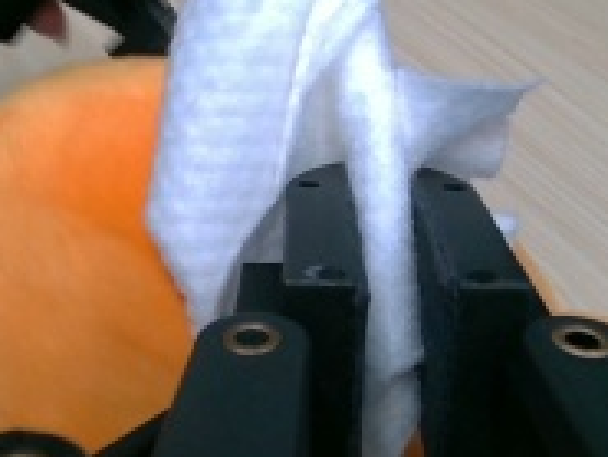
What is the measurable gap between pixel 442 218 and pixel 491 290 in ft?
0.057

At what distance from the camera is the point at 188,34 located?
0.369ft

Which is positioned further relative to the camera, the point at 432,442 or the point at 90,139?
the point at 90,139

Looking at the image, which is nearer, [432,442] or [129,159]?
[432,442]

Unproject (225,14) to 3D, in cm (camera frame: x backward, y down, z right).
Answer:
(-11.1, -3.4, -1.3)

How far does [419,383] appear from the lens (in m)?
0.087

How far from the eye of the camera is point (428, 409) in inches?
3.22

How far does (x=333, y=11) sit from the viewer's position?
0.371 ft

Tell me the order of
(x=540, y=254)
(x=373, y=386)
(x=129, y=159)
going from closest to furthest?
1. (x=373, y=386)
2. (x=129, y=159)
3. (x=540, y=254)

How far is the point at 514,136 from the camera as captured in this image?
0.334m

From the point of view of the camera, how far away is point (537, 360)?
6.5 cm

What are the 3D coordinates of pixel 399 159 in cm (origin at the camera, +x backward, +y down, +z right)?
(-9.8, -1.0, 1.3)

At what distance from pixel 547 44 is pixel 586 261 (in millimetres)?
162

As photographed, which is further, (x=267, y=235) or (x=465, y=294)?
(x=267, y=235)

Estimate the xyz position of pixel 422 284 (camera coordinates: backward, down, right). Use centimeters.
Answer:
(-8.7, 0.7, 1.4)

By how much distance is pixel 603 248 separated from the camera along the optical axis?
0.960 ft

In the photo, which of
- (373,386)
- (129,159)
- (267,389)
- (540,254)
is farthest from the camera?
(540,254)

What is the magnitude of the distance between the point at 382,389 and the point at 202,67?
0.056m

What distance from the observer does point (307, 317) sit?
73 mm

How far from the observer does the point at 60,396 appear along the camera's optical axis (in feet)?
0.363

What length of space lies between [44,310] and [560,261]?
216mm

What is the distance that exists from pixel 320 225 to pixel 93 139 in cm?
5.8
